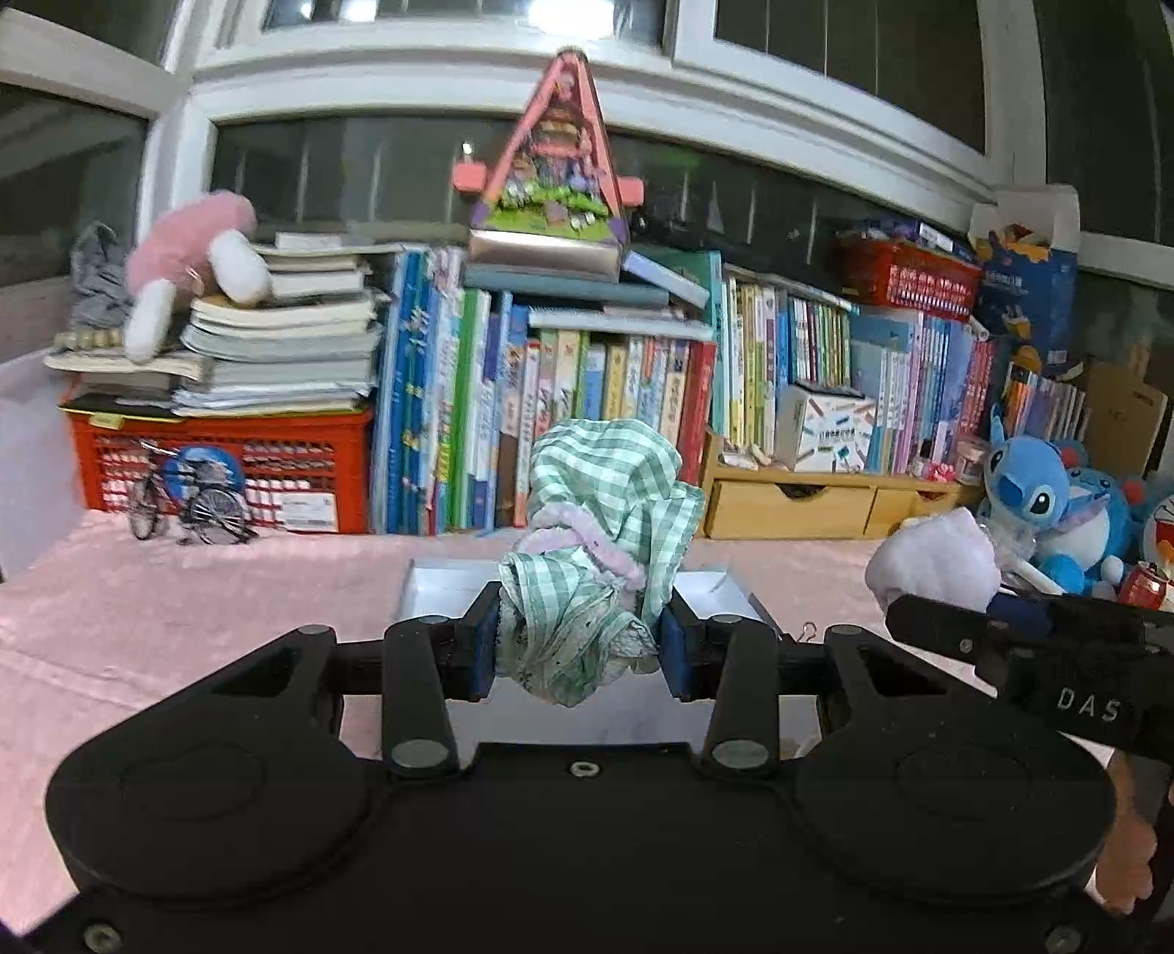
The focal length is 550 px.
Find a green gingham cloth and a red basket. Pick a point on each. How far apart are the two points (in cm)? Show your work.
Green gingham cloth: at (569, 637), depth ≈ 12.5 cm
Red basket: at (882, 273), depth ≈ 64.2 cm
Difference across the image ≈ 51.1 cm
Depth difference = 64.2 - 12.5 = 51.7 cm
Total distance = √(difference across the image² + depth difference²) = √(51.1² + 51.7²) = 72.7 cm
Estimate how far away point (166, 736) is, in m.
0.05
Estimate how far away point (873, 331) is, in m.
0.66
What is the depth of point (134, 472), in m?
0.45
